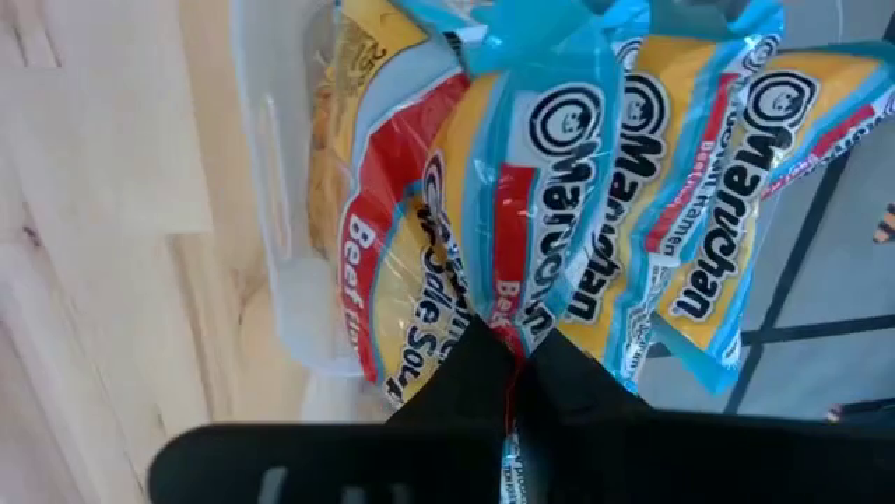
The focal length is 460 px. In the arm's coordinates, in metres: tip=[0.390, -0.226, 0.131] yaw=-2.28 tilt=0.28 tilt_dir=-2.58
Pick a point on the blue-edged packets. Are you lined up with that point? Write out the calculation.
Blue-edged packets: pixel (560, 184)
Where the gripper would land: (402, 176)
Gap right in the image ≈ 0.005 m
Gap up in the image ≈ 0.039 m
Image right, in the arm's axes = (cos(yaw), sin(yaw)) = (cos(-2.28), sin(-2.28)) = (-0.651, -0.759)
Image up, in the arm's axes = (-sin(yaw), cos(yaw)) = (0.759, -0.651)
Move = gap right × image right + gap up × image up = 0.005 × (-0.651, -0.759) + 0.039 × (0.759, -0.651) = (0.026, -0.029) m
Target = tip + move = (0.390, -0.226) + (0.026, -0.029) = (0.416, -0.255) m
Length of the move = √(0.026² + (-0.029)²) = 0.039 m
Lined up (within 0.02 m)? 0.039 ≥ 0.02, so no
